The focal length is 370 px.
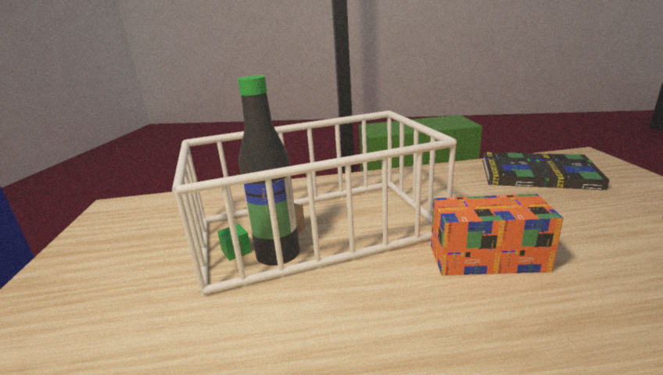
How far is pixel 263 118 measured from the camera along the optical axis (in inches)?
16.45

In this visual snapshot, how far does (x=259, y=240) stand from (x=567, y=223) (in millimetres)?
425

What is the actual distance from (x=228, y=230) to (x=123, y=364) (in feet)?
0.644

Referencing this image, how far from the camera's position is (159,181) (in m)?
2.621

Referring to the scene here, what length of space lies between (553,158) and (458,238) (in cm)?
40.6

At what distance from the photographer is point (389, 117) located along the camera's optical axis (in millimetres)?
618

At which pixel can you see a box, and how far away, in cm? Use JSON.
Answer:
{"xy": [494, 234], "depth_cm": 41.1}

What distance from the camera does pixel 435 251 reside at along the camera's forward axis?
461 mm

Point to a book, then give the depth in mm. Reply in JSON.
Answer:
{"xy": [543, 171], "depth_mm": 645}

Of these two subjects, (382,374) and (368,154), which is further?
(368,154)

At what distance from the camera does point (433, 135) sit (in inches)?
19.29

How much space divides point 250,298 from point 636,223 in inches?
20.57

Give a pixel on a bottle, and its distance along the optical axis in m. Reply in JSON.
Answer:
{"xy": [263, 157], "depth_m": 0.422}

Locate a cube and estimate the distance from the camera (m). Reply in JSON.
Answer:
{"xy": [228, 243], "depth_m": 0.485}

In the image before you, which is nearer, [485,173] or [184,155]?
[184,155]

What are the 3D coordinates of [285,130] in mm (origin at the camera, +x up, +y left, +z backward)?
(88, 70, -571)

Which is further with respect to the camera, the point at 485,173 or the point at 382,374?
the point at 485,173

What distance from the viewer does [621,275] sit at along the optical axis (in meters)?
0.416

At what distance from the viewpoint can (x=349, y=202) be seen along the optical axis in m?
0.443

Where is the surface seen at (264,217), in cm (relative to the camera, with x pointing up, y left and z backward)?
(-3.6, 8.1, -44.9)

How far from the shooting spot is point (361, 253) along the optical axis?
475mm
